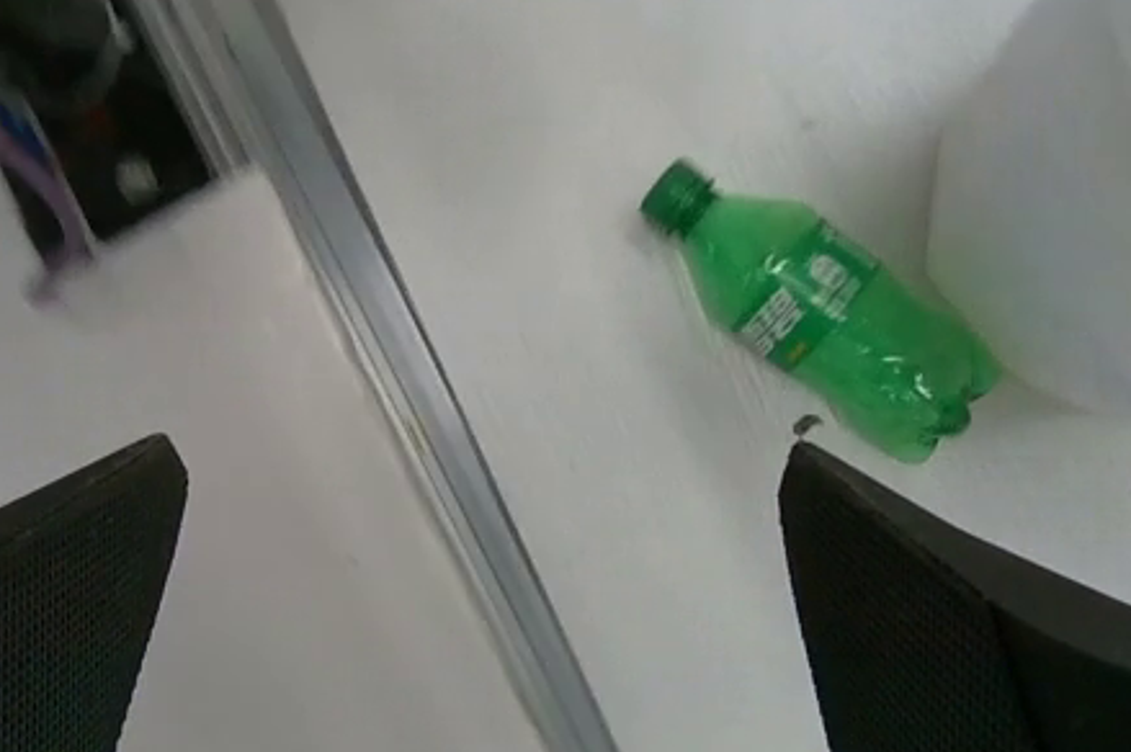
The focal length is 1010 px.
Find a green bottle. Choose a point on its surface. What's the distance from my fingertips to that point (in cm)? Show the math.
Where the fingertips would meet: at (475, 460), depth ≈ 14.9 cm
Green bottle: at (823, 312), depth ≈ 40.0 cm
Ahead = object depth - fingertip depth = 40.0 - 14.9 = 25.1 cm
Right of the fingertips ≈ 12.7 cm
Down from the fingertips ≈ -3.0 cm
Distance = √(ahead² + right² + down²) = √(25.1² + 12.7² + (-3.0)²) = 28.3 cm
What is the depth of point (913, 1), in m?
0.448
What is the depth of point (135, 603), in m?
0.135
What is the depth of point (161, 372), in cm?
50.4
